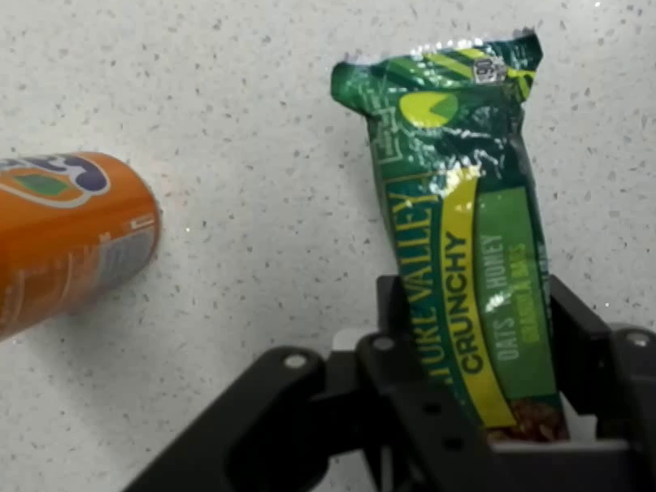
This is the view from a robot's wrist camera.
Is pixel <393, 370> or the packet near <462, 208> the nearer one? Tell me briefly.
Pixel <393, 370>, it seems.
Is pixel <411, 256> or pixel <267, 256> the nearer one? Tell me briefly.
Pixel <411, 256>, it seems.
Is pixel <92, 342> or pixel <577, 241> the nearer one? Tell me briefly.
Pixel <577, 241>, it seems.
Is pixel <200, 166> or pixel <48, 248> the nearer one? Tell me briefly.
Pixel <48, 248>, it seems.
